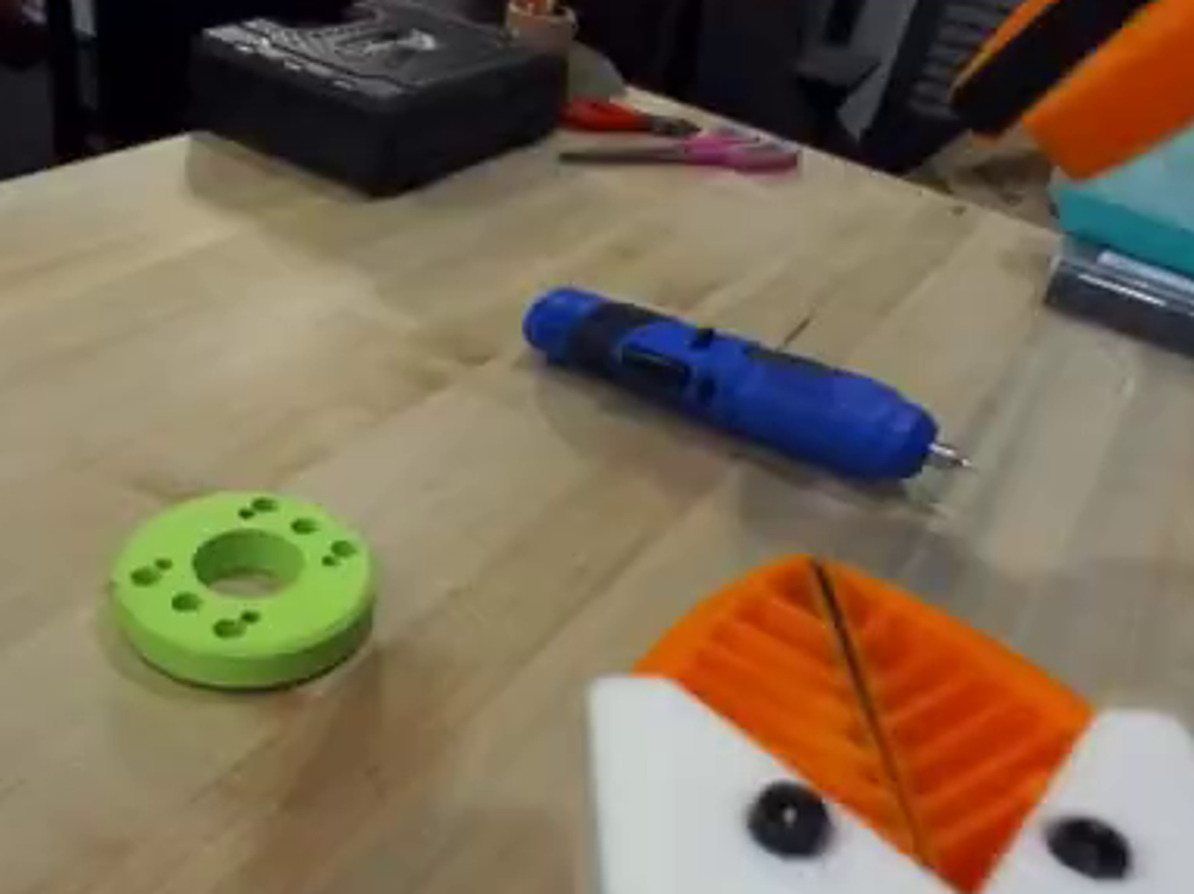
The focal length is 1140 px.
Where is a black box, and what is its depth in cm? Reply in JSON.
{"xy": [382, 98], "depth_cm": 69.3}
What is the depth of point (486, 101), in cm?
77.6
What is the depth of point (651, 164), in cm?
85.4
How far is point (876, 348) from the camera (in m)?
0.663
